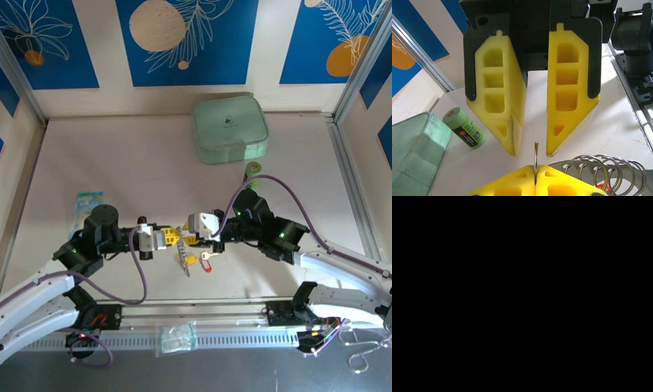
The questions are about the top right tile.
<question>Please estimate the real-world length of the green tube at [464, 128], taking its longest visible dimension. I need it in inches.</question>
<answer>4.5</answer>
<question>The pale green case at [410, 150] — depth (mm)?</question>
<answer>413</answer>
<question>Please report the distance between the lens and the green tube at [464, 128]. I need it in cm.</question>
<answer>41.7</answer>
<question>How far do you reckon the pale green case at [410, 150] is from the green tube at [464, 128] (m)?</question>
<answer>0.135</answer>
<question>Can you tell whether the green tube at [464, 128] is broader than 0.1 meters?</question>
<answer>No.</answer>
